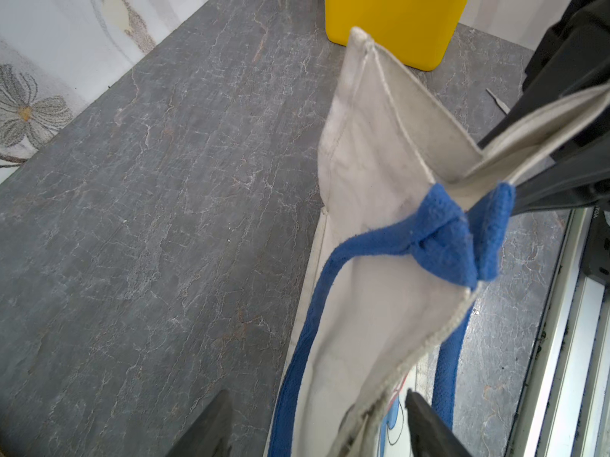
Operator: The spot at pixel (189, 423) is less than 5 in from camera, true? Return JSON.
Robot: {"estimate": false}
Operator: What's the camera depth reading for the spot at pixel (92, 40)? Give it in inches. Return JSON.
Robot: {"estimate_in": 16.4}
Operator: What's the distance from my viewpoint to the spot at pixel (279, 98)? Give it in inches. Return JSON.
Robot: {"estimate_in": 15.3}
Operator: Which one is more in the foreground, the spot at pixel (542, 365) or the spot at pixel (172, 109)? Return JSON.
Robot: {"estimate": "spot at pixel (542, 365)"}
Operator: How far is the spot at pixel (251, 45) from me, looking through this camera? Give it in inches. Return JSON.
Robot: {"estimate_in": 16.7}
